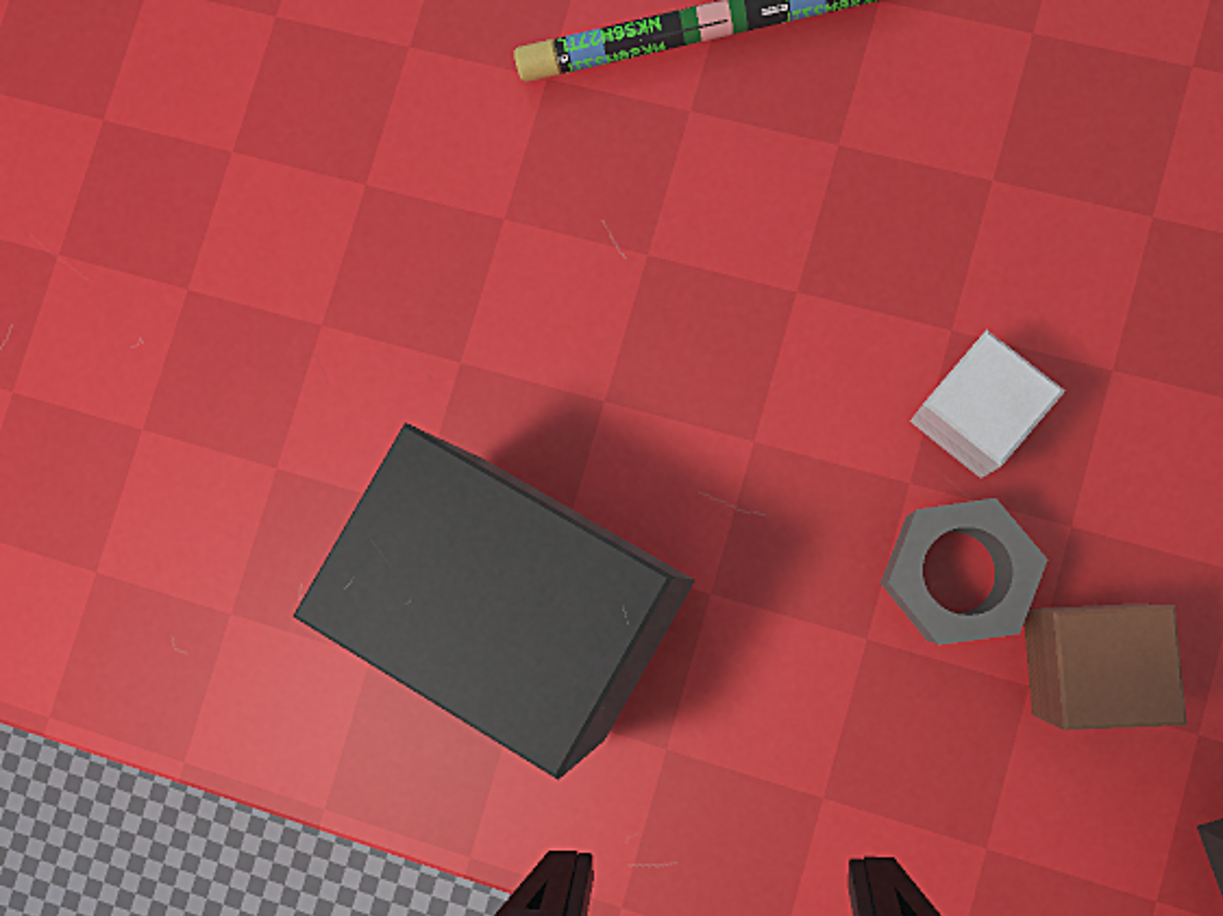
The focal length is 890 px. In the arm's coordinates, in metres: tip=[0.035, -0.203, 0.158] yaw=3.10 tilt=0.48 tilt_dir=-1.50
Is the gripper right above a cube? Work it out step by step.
Cube: at (1104, 666)
Going straight down, the gripper lands at: (748, 726)
Gap right in the picture ≈ 0.095 m
Gap up in the picture ≈ 0.022 m
Picture right, in the arm's axes = (cos(yaw), sin(yaw)) = (cos(3.10), sin(3.10)) = (-0.999, 0.042)
Picture up, in the arm's axes = (-sin(yaw), cos(yaw)) = (-0.042, -0.999)
Move = gap right × picture right + gap up × picture up = 0.095 × (-0.999, 0.042) + 0.022 × (-0.042, -0.999) = (-0.096, -0.018) m
Target = tip + move = (0.035, -0.203) + (-0.096, -0.018) = (-0.061, -0.221) m
Distance to move = √((-0.096)² + (-0.018)²) = 0.098 m
Lined up (within 0.02 m)? 0.098 ≥ 0.02, so no
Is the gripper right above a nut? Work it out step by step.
Nut: at (1006, 560)
Going straight down, the gripper lands at: (748, 726)
Gap right in the picture ≈ 0.074 m
Gap up in the picture ≈ 0.050 m
Picture right, in the arm's axes = (cos(yaw), sin(yaw)) = (cos(3.10), sin(3.10)) = (-0.999, 0.042)
Picture up, in the arm's axes = (-sin(yaw), cos(yaw)) = (-0.042, -0.999)
Move = gap right × picture right + gap up × picture up = 0.074 × (-0.999, 0.042) + 0.050 × (-0.042, -0.999) = (-0.076, -0.047) m
Target = tip + move = (0.035, -0.203) + (-0.076, -0.047) = (-0.041, -0.250) m
Distance to move = √((-0.076)² + (-0.047)²) = 0.089 m
Lined up (within 0.02 m)? 0.089 ≥ 0.02, so no
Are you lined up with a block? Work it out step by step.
Block: at (492, 601)
Going straight down, the gripper lands at: (748, 726)
Gap right in the picture ≈ -0.061 m
Gap up in the picture ≈ 0.038 m
Picture right, in the arm's axes = (cos(yaw), sin(yaw)) = (cos(3.10), sin(3.10)) = (-0.999, 0.042)
Picture up, in the arm's axes = (-sin(yaw), cos(yaw)) = (-0.042, -0.999)
Move = gap right × picture right + gap up × picture up = -0.061 × (-0.999, 0.042) + 0.038 × (-0.042, -0.999) = (0.059, -0.041) m
Target = tip + move = (0.035, -0.203) + (0.059, -0.041) = (0.094, -0.244) m
Distance to move = √(0.059² + (-0.041)²) = 0.072 m
Lined up (within 0.02 m)? 0.072 ≥ 0.02, so no
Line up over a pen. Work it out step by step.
Pen: at (662, 33)
Going straight down, the gripper lands at: (748, 726)
Gap right in the picture ≈ -0.027 m
Gap up in the picture ≈ 0.217 m
Picture right, in the arm's axes = (cos(yaw), sin(yaw)) = (cos(3.10), sin(3.10)) = (-0.999, 0.042)
Picture up, in the arm's axes = (-sin(yaw), cos(yaw)) = (-0.042, -0.999)
Move = gap right × picture right + gap up × picture up = -0.027 × (-0.999, 0.042) + 0.217 × (-0.042, -0.999) = (0.018, -0.218) m
Target = tip + move = (0.035, -0.203) + (0.018, -0.218) = (0.053, -0.421) m
Distance to move = √(0.018² + (-0.218)²) = 0.219 m
Lined up to begin with (within 0.02 m)? 0.219 ≥ 0.02, so no
